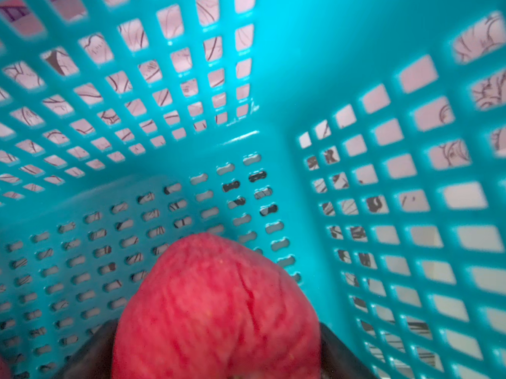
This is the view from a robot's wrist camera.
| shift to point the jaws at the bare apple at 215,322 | left by 0.00 metres and up by 0.03 metres |
